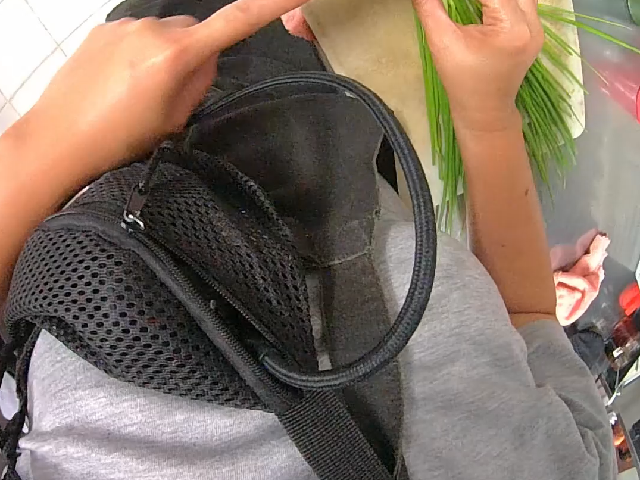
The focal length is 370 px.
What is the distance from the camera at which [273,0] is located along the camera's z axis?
15.1 cm

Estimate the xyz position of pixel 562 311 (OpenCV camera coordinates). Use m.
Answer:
(0.387, 0.109, 0.483)

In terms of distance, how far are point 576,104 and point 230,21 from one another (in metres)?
0.326

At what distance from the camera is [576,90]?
272 millimetres

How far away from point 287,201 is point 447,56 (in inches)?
5.49

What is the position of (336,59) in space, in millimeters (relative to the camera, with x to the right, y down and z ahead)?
(13, -127, 236)

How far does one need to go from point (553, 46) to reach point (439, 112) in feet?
0.426

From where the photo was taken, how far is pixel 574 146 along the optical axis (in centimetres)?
31.4

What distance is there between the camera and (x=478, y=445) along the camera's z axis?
0.134m

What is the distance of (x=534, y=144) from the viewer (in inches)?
12.03

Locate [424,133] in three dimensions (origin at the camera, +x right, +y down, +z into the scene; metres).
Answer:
(0.087, -0.088, 0.288)

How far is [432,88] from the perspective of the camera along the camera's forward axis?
0.844 ft

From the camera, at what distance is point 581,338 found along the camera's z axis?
2.052 feet

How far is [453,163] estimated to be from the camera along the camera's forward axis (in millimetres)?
301

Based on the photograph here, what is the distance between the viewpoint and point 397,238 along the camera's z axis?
0.594ft
